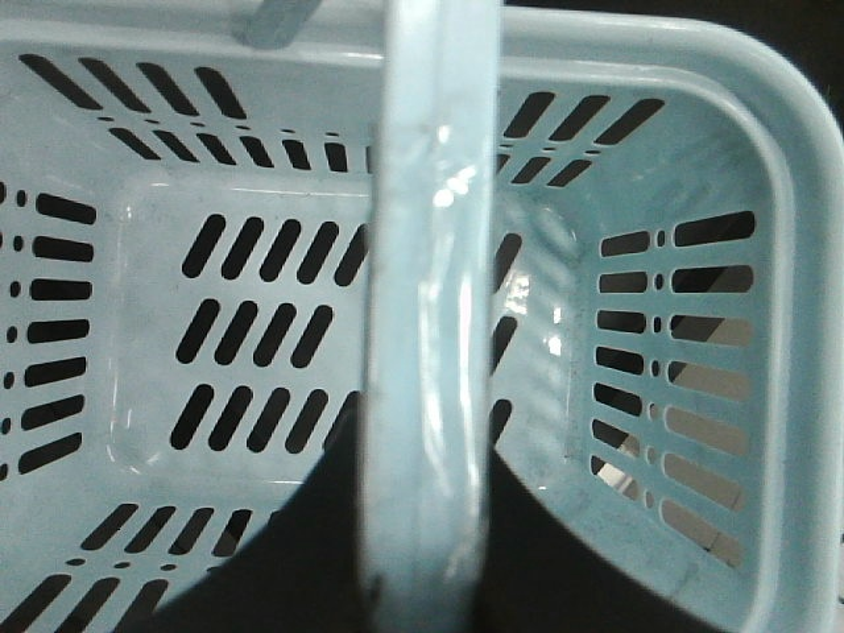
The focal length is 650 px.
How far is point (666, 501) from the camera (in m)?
0.24
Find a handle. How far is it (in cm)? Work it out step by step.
Pixel: (423, 442)
Edges: (369, 314), (488, 317)
Size in pixels = √((488 − 369)² + (317 − 314)²) = 119 px
True size ≈ 1.4 cm
Distance from the camera = focal length × true size / size in pixels = 650 × 1.4 / 119 = 7.6 cm
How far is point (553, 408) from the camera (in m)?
0.31
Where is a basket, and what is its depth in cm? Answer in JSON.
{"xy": [186, 172], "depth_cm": 30.0}
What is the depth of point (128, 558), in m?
0.25
